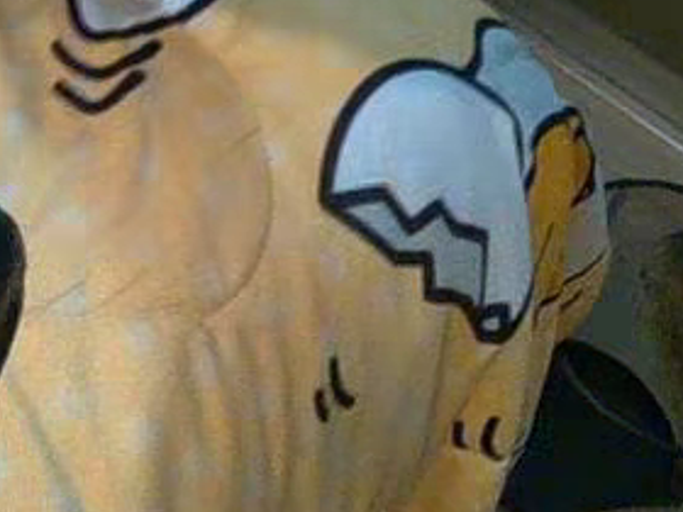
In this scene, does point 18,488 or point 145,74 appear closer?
point 18,488

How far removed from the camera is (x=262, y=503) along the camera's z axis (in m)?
0.34

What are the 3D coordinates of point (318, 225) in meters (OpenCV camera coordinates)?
(-0.009, -0.011, 0.350)

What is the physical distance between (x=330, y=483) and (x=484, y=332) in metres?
0.10

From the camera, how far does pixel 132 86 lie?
1.122 feet

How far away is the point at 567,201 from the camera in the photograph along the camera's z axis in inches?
18.42

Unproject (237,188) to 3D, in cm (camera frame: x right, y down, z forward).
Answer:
(-3.6, -2.3, 33.7)

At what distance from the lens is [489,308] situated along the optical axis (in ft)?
1.38

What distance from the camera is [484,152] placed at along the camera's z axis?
0.41 meters

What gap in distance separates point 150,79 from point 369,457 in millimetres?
165

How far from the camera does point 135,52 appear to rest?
35.0 cm

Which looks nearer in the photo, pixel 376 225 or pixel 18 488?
pixel 18 488

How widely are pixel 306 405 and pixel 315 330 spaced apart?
0.086ft

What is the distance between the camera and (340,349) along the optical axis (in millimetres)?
353

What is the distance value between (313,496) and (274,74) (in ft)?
0.51

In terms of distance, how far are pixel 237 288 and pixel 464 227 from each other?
0.12m

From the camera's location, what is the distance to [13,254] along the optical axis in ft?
0.33

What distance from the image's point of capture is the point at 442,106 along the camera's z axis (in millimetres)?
397

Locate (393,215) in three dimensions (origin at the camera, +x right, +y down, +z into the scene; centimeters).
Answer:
(1.9, -1.5, 37.5)

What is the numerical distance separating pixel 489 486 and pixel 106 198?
10.31 inches

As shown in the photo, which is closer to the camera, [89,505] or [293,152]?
[89,505]
